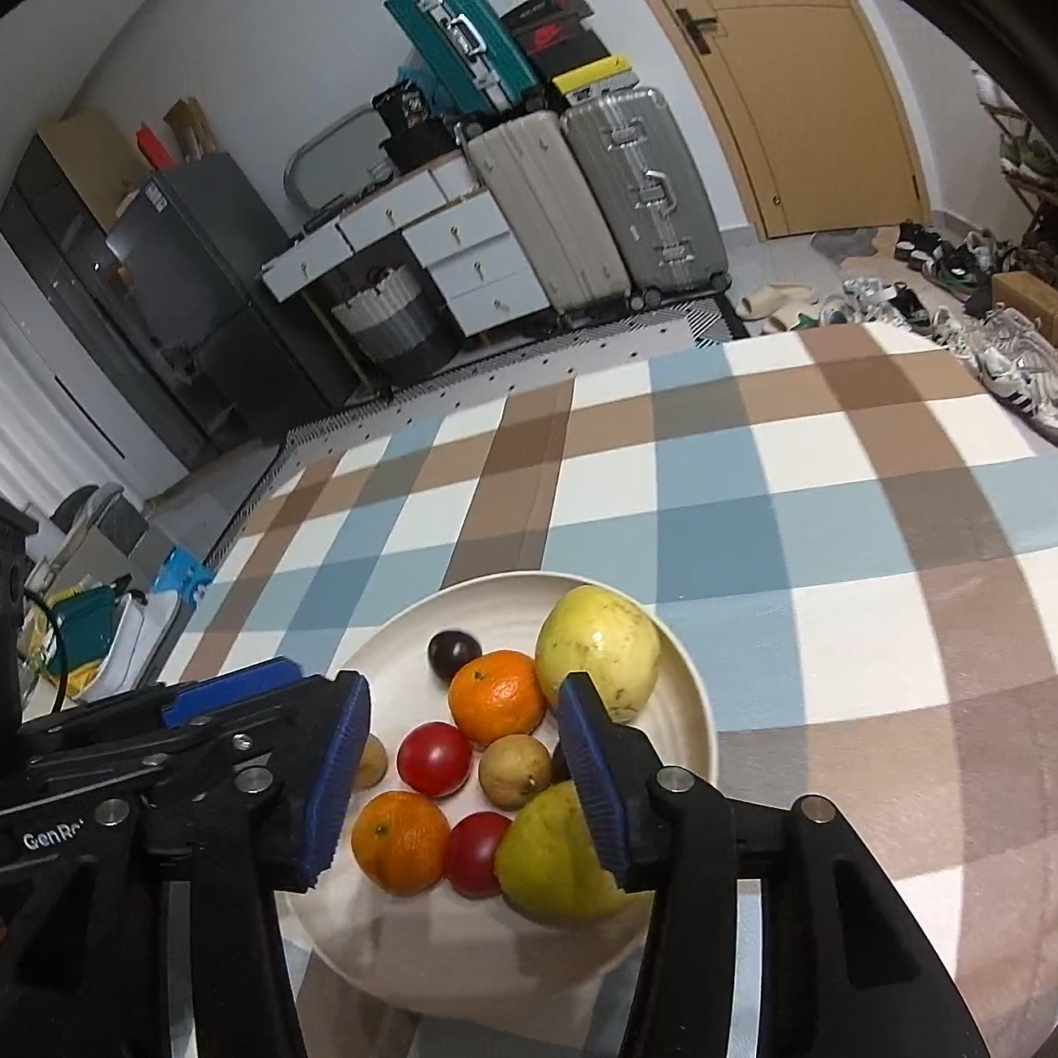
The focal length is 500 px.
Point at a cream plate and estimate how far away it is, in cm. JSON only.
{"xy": [437, 953], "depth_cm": 15.0}
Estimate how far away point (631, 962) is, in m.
0.12
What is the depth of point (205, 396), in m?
2.30
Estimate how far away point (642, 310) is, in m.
1.43
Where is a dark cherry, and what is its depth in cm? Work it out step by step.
Location: (450, 648)
Edges: (431, 668), (469, 635)
Apparent size = √((469 - 431)² + (668 - 635)²) = 50 px
Actual size ≈ 2.5 cm
Depth = focal length · actual size / apparent size = 500 · 2.5 / 50 = 25.0 cm
